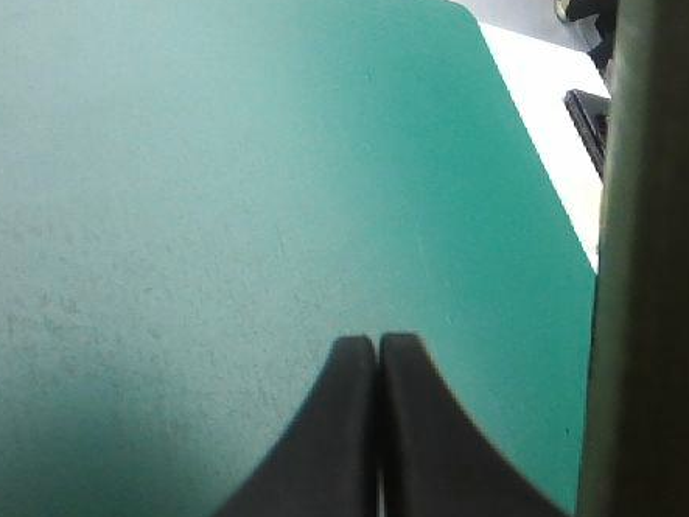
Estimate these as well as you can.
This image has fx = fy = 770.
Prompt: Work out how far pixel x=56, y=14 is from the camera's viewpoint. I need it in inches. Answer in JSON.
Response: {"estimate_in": 19.2}

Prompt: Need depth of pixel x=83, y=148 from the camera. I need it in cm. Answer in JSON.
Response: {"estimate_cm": 46.4}

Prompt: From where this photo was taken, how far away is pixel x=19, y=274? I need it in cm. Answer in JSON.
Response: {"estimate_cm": 41.0}

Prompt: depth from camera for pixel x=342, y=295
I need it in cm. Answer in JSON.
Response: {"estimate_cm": 57.2}

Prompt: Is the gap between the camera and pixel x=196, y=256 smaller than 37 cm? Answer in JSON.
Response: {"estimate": false}

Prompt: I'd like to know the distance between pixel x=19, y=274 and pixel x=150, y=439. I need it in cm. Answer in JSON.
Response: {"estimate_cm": 11.0}

